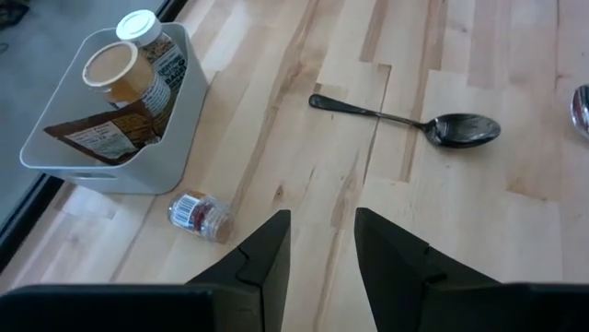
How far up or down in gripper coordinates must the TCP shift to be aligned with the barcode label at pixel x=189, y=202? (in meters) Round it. Move 0.07 meters down.
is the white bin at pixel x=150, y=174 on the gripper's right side No.
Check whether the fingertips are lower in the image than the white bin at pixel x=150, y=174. Yes.
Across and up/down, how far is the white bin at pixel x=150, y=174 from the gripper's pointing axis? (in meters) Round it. Move the gripper 0.16 meters left and 0.05 meters down.
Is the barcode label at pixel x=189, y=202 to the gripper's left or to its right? Left, no doubt.
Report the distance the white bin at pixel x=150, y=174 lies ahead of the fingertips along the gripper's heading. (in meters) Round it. About 0.19 meters, forward only.
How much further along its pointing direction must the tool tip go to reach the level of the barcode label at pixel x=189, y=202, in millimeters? Around 162 millimeters to go.
